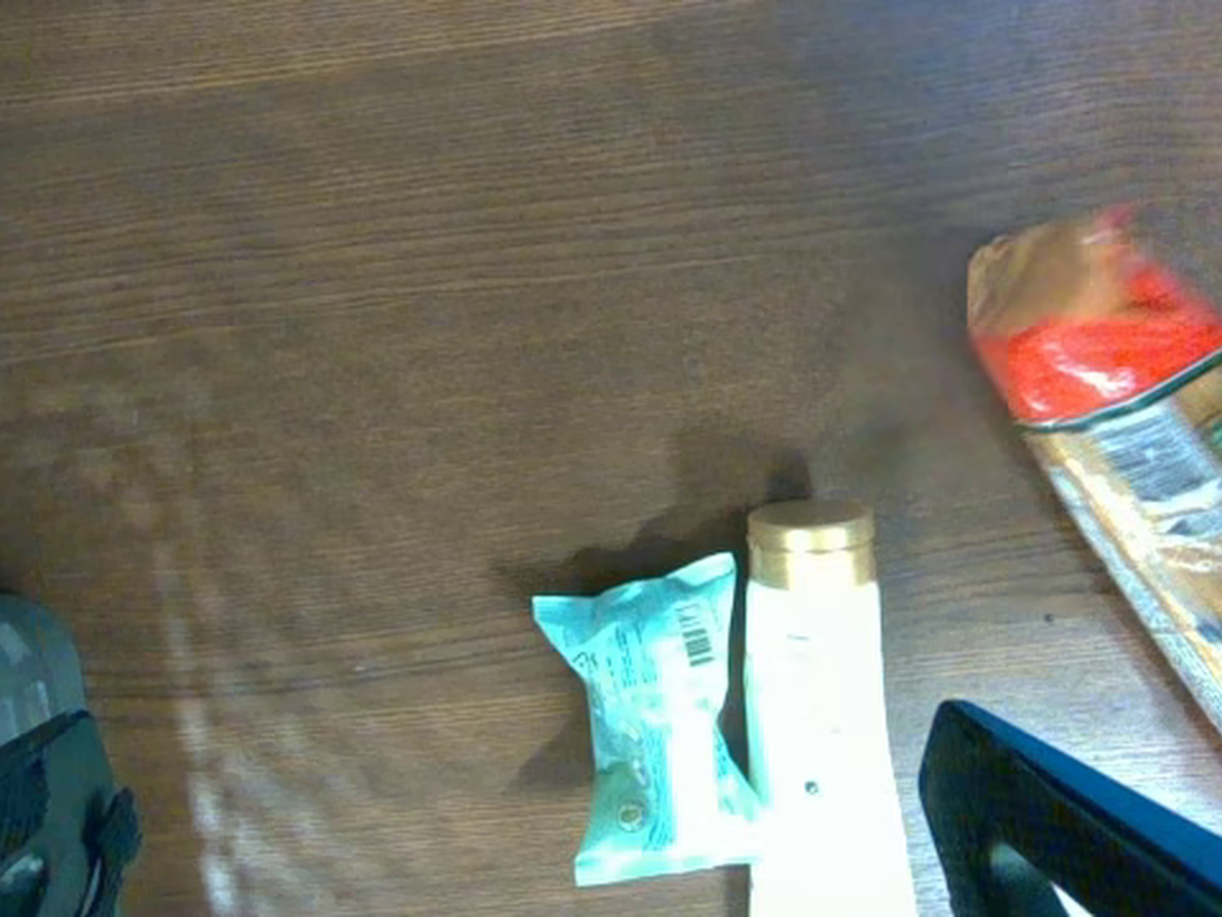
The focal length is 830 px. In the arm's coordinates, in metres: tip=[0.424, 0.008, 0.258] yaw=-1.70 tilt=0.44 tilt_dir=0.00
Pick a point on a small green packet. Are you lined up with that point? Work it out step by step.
Small green packet: at (640, 638)
Where the gripper would land: (558, 527)
Offset right in the image ≈ 0.033 m
Offset up in the image ≈ -0.039 m
Image right, in the arm's axes = (cos(yaw), sin(yaw)) = (cos(-1.70), sin(-1.70)) = (-0.129, -0.992)
Image up, in the arm's axes = (-sin(yaw), cos(yaw)) = (0.992, -0.129)
Move = offset right × image right + offset up × image up = 0.033 × (-0.129, -0.992) + (-0.039) × (0.992, -0.129) = (-0.043, -0.028) m
New position = tip + move = (0.424, 0.008) + (-0.043, -0.028) = (0.381, -0.020) m
Length of the move = √((-0.043)² + (-0.028)²) = 0.051 m
Lined up (within 0.02 m)? 0.051 ≥ 0.02, so no
